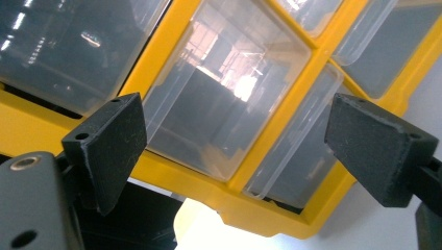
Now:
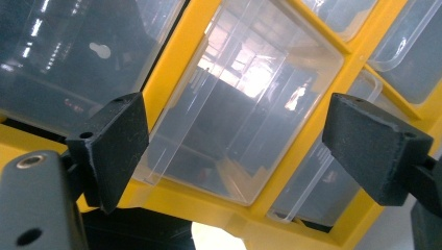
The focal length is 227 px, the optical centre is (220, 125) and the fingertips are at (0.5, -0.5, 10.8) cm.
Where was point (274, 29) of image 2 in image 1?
[257, 29]
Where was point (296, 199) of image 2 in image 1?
[268, 179]
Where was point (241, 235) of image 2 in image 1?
[218, 208]
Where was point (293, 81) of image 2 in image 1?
[269, 73]
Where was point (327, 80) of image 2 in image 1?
[297, 71]
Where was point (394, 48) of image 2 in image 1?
[354, 44]
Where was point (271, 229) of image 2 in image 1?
[245, 203]
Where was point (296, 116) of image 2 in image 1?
[269, 103]
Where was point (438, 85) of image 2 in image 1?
[394, 83]
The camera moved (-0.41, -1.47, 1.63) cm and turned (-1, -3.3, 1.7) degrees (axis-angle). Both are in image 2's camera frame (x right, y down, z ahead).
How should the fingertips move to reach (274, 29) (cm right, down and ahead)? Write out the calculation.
Match in image 1: (257, 29)
Lens distortion: small
Corrected for the turn = (257, 29) rotated by (1, 3.3, -1.7) degrees = (268, 22)
Parallax in y = 22 − 29 = -7 px, too small to triangulate
Depth ≈ 12.3 cm
Right of the camera = (x − centre x) × depth / focal length = (274 − 220) × 12.3 / 227 = 2.9 cm
Down from the camera = (y − centre y) × depth / focal length = (29 − 125) × 12.3 / 227 = -5.2 cm
Offset = (right, down, depth) − fingertips = (2.9, -5.2, 12.3) − (0.5, -0.5, 10.8) = (2.4, -4.7, 1.5) cm
Between the fingers? no
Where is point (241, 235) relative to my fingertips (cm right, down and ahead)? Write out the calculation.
Match in image 1: (218, 208)
Lens distortion: small
Corrected for the turn = (218, 208) rotated by (1, 3.3, -1.7) degrees = (233, 203)
Parallax in y = 203 − 235 = -32 px
Pixels from centre = 203 − 125 = 78 px
Depth = (focal length × move down − pixels from centre × move ahead) / parallax = (227 × (-1.47) − 78 × 1.63) / (-32) = (-333.69 − 127.14) / (-32) = -460.83 / (-32) = 14.4 cm
Right of the camera = (x − centre x) × depth / focal length = (241 − 220) × 14.4 / 227 = 1.3 cm
Down from the camera = (y − centre y) × depth / focal length = (235 − 125) × 14.4 / 227 = 7.0 cm
Offset = (right, down, depth) − fingertips = (1.3, 7.0, 14.4) − (0.5, -0.5, 10.8) = (0.8, 7.5, 3.6) cm
Between the fingers? no
